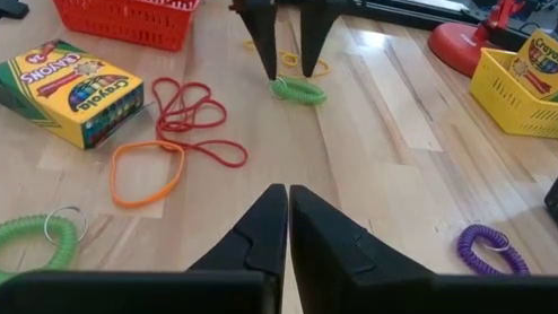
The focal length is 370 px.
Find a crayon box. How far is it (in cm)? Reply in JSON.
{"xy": [69, 92], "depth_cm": 28.2}
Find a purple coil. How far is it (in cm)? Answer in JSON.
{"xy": [478, 230], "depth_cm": 29.6}
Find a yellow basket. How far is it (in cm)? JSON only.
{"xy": [525, 115], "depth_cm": 40.8}
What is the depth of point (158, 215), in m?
0.252
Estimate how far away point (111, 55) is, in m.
0.375
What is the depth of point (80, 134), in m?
0.269
